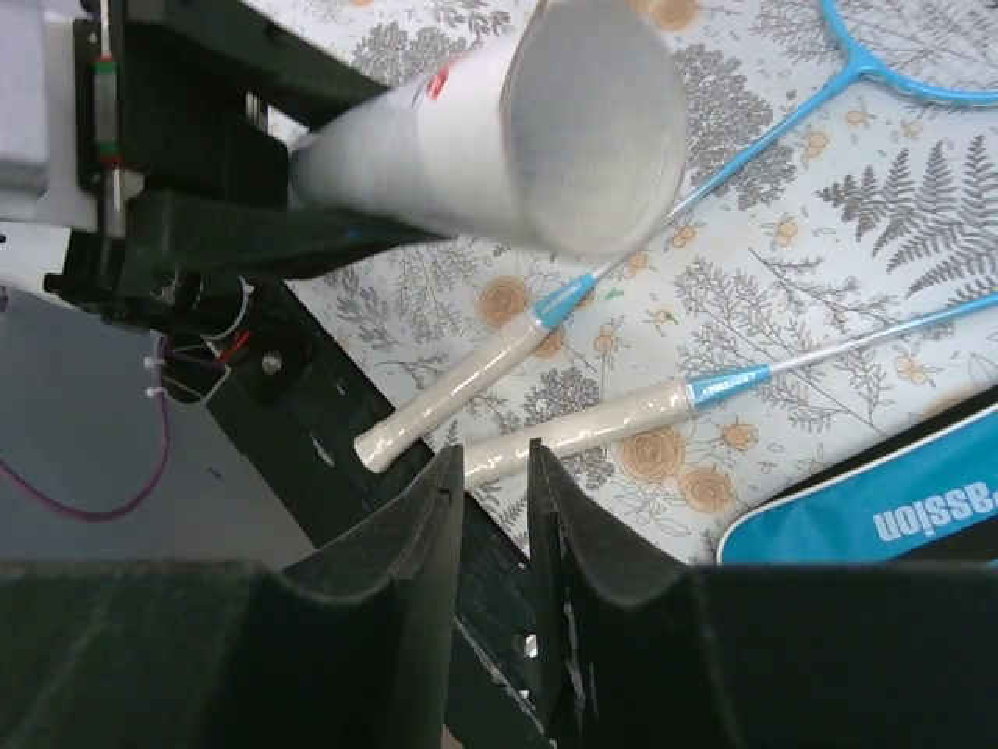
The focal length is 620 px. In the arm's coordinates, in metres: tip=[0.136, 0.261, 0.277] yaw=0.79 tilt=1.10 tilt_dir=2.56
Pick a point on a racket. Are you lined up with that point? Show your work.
Racket: at (930, 50)
Going straight down, the gripper lands at: (651, 482)
Gap right in the picture: about 0.179 m
Gap up in the picture: about 0.255 m
Picture right, in the arm's axes = (cos(yaw), sin(yaw)) = (cos(0.79), sin(0.79)) = (0.704, 0.710)
Picture up, in the arm's axes = (-sin(yaw), cos(yaw)) = (-0.710, 0.704)
Move = gap right * picture right + gap up * picture up = 0.179 * (0.704, 0.710) + 0.255 * (-0.710, 0.704) = (-0.055, 0.307) m
Target = tip + move = (0.136, 0.261) + (-0.055, 0.307) = (0.081, 0.568) m
Distance to move = sqrt((-0.055)^2 + 0.307^2) = 0.312 m
Lined up (within 0.02 m)? 0.312 >= 0.02, so no
